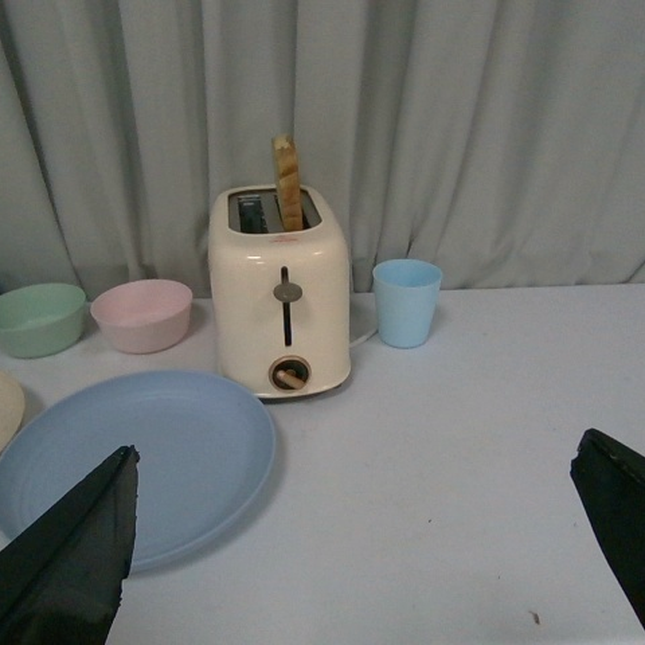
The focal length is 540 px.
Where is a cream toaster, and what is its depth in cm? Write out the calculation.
Position in the image: (280, 282)
Endpoints: (213, 292), (349, 291)
Size in pixels = sqrt((349 - 213)^2 + (292 - 291)^2) = 136 px
Real size ≈ 12.5 cm
Depth = focal length * real size / size in pixels = 540 * 12.5 / 136 = 49.6 cm
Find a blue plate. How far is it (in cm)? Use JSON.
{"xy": [202, 433], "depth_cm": 49.2}
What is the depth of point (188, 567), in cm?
37.7
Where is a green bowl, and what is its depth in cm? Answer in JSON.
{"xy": [28, 329], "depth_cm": 58.9}
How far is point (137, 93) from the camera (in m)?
0.565
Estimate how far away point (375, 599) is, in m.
0.355
